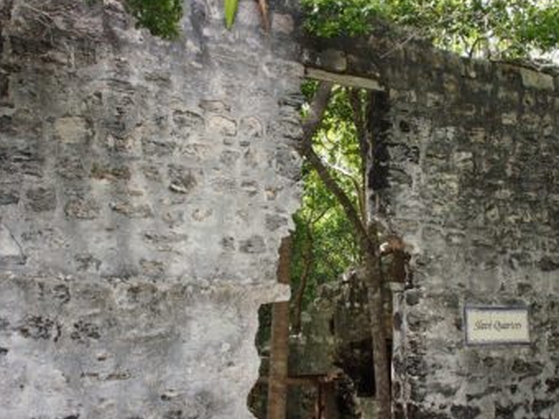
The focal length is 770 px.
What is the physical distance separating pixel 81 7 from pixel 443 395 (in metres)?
3.93

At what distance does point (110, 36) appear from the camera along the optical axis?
5.05 metres

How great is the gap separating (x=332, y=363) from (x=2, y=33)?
292 inches

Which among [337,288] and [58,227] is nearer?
[58,227]

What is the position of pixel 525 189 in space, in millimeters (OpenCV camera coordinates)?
(2220, -176, 6875)

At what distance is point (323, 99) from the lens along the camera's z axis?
779 centimetres

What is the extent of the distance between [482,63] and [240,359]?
3.52m

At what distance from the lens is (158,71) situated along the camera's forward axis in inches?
203

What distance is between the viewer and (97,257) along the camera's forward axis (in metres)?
4.78

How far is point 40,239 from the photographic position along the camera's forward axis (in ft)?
15.1

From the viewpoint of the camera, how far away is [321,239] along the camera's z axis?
1465 cm

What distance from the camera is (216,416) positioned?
5.04m

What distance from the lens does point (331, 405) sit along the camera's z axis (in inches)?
423

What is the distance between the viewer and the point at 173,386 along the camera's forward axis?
4920mm

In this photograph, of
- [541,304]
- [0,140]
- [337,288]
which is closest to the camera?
[0,140]

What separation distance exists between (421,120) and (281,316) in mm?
2536

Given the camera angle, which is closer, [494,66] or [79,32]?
[79,32]

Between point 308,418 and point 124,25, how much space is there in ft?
24.3

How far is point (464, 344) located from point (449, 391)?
1.38ft

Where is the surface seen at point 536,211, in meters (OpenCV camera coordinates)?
(2.34, 0.02, 6.91)

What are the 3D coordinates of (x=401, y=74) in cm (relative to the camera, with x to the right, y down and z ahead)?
(102, -111, 640)

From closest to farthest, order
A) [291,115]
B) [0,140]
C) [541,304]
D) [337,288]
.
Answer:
1. [0,140]
2. [291,115]
3. [541,304]
4. [337,288]

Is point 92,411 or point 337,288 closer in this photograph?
point 92,411
